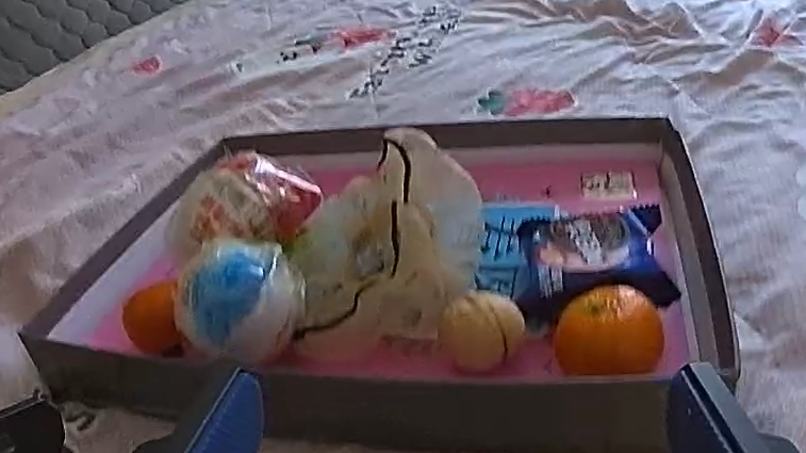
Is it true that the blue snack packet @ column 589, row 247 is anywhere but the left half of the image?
yes

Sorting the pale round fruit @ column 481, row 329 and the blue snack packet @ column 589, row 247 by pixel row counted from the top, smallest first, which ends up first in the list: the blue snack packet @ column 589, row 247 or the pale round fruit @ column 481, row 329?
the blue snack packet

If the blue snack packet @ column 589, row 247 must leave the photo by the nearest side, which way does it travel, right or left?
right

